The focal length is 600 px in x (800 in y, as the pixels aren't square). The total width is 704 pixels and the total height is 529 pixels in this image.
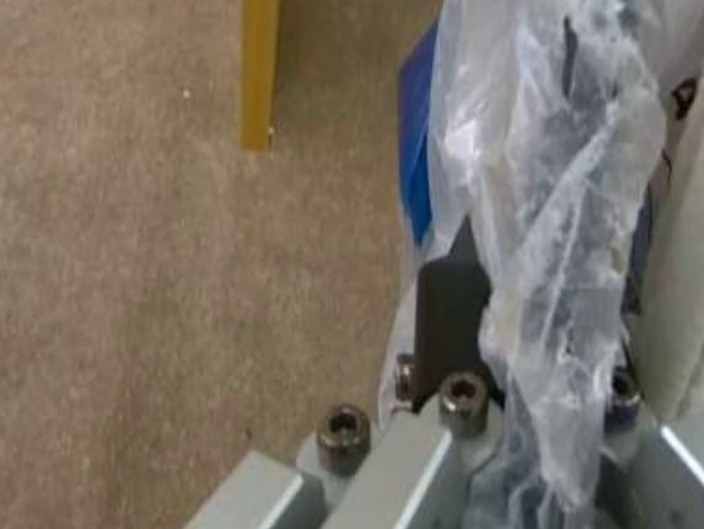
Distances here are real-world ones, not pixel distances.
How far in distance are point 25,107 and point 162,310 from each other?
0.689 feet

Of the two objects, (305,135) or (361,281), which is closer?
(361,281)

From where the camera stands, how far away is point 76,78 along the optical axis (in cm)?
61.1

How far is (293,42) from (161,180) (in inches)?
7.82

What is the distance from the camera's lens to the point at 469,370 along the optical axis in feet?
0.336

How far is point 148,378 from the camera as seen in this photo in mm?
483

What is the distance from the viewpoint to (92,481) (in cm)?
44.3

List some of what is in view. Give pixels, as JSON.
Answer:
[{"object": "plastic bag", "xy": [548, 210]}]

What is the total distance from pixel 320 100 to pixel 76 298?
0.895ft

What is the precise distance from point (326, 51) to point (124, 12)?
20.8cm

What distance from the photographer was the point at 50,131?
577mm

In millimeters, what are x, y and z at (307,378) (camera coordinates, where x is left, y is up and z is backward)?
(34, -69, -498)

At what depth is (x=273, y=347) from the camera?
1.663 feet

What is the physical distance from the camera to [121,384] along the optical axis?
478mm

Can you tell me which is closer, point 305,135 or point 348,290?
point 348,290

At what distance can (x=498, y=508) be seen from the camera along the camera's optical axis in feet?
0.300

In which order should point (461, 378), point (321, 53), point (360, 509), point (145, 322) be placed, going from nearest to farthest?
1. point (360, 509)
2. point (461, 378)
3. point (145, 322)
4. point (321, 53)

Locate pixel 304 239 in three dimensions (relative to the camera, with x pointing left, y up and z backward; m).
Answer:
(0.041, 0.017, -0.560)
